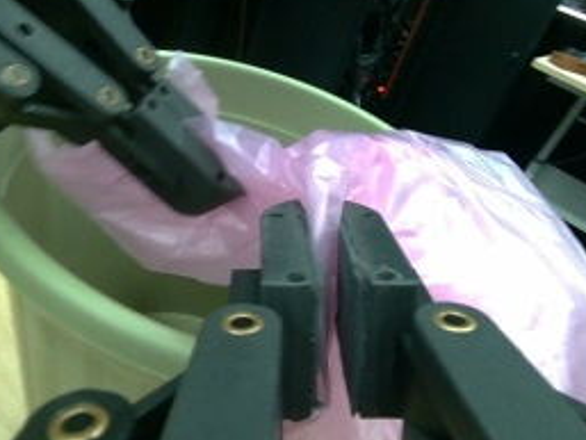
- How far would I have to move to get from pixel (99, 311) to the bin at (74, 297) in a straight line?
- 0.8 centimeters
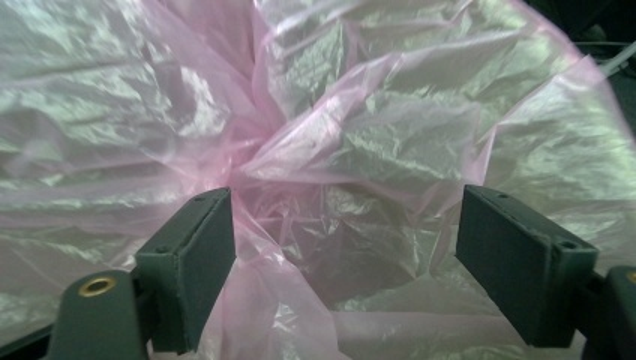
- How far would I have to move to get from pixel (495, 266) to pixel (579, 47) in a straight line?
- 193.7 centimeters
